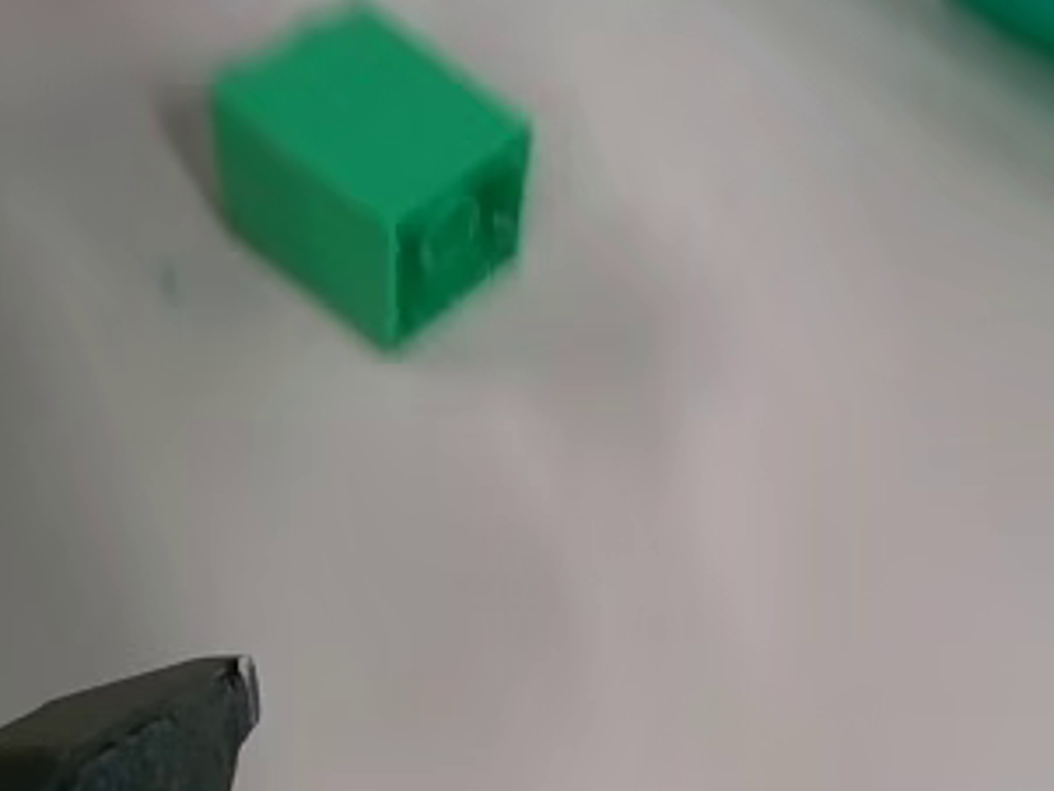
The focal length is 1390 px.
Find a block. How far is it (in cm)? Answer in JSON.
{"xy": [376, 169], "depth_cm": 20.1}
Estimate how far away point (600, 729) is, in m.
0.198
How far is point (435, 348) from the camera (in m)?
0.225
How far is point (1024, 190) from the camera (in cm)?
26.7
